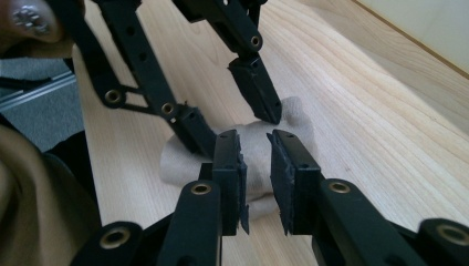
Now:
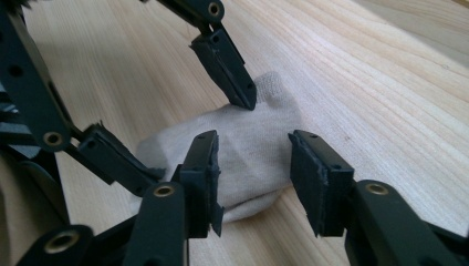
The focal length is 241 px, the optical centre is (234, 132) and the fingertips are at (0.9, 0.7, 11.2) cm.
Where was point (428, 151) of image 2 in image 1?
[413, 188]
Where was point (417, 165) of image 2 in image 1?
[403, 199]
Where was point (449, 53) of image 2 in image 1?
[437, 108]
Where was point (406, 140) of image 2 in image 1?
[396, 176]
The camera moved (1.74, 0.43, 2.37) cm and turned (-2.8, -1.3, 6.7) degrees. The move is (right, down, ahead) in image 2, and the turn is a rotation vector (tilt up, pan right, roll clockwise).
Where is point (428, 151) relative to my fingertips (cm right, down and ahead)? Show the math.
Same point in image 1: (413, 188)
Lens distortion: small
With the camera's turn undone = (413, 188) rotated by (2.8, 1.3, -6.7) degrees = (425, 155)
Parallax in y = 155 - 151 = 4 px, too small to triangulate
Depth by eye ≈ 12.2 cm
Right of the camera = (x - centre x) × depth / focal length = (428 - 234) × 12.2 / 241 = 9.8 cm
Down from the camera = (y - centre y) × depth / focal length = (151 - 132) × 12.2 / 241 = 1.0 cm
Offset = (right, down, depth) - fingertips = (9.8, 1.0, 12.2) - (0.9, 0.7, 11.2) = (8.9, 0.3, 1.0) cm
Would closing now pinch that exact spot? no
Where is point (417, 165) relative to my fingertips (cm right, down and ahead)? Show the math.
Same point in image 1: (403, 199)
Lens distortion: small
With the camera's turn undone = (403, 199) rotated by (2.8, 1.3, -6.7) degrees = (416, 167)
Parallax in y = 167 - 165 = 2 px, too small to triangulate
Depth by eye ≈ 12.0 cm
Right of the camera = (x - centre x) × depth / focal length = (417 - 234) × 12.0 / 241 = 9.1 cm
Down from the camera = (y - centre y) × depth / focal length = (165 - 132) × 12.0 / 241 = 1.6 cm
Offset = (right, down, depth) - fingertips = (9.1, 1.6, 12.0) - (0.9, 0.7, 11.2) = (8.2, 0.9, 0.8) cm
Would closing now pinch that exact spot? no
